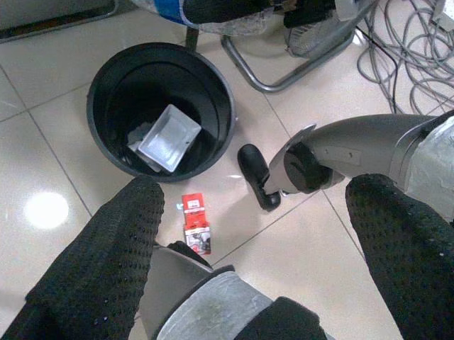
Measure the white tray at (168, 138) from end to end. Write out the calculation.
Physical span ≈ 13.7 cm
Edge pixels: (152, 161), (186, 115)
Span in pixels = √((186 − 152)² + (161 − 115)²) = 57 px
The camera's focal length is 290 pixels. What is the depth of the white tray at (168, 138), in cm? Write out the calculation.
Distance from the camera = focal length × physical span ÷ span in pixels = 290 × 13.7 ÷ 57 = 69.7 cm
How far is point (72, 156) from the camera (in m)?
0.66
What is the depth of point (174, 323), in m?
0.18
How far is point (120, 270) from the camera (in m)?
0.07
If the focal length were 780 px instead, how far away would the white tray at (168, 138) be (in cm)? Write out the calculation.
Distance from the camera = focal length × physical span ÷ span in pixels = 780 × 13.7 ÷ 57 = 187.5 cm
